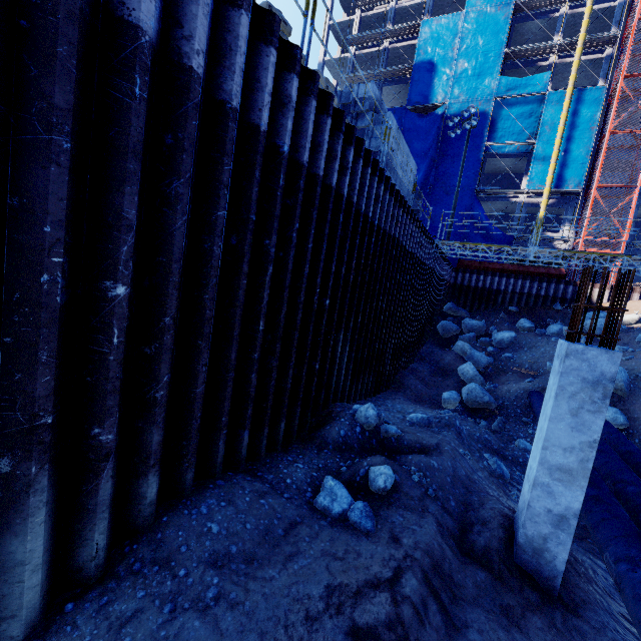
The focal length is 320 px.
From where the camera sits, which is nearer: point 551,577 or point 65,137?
point 65,137

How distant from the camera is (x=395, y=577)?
3.65m

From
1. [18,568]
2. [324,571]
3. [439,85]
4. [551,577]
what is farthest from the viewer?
[439,85]

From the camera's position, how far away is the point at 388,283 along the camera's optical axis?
9750mm

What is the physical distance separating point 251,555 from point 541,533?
4.24m

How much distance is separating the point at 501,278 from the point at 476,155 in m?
13.5

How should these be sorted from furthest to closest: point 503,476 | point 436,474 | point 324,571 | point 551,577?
point 503,476
point 436,474
point 551,577
point 324,571

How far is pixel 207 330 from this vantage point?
364 centimetres

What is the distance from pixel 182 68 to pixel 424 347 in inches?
709

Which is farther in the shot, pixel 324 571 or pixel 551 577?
pixel 551 577

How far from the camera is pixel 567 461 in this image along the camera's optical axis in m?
4.57

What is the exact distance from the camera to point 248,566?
11.2 feet

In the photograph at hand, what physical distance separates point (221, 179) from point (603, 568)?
9855mm

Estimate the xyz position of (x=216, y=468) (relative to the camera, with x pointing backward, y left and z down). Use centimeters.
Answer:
(-425, 138, 196)

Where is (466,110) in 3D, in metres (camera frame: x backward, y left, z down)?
(-23.36, -10.62, -15.29)

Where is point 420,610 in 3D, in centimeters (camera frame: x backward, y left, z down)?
(-342, -106, 309)

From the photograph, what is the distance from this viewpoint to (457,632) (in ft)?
11.8

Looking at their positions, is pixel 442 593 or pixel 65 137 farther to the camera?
pixel 442 593

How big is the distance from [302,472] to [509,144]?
3410cm

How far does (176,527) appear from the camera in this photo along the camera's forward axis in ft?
11.4

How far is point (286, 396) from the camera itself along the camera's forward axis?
18.2ft

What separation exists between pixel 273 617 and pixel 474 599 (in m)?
2.83

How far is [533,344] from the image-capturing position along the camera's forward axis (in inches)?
753
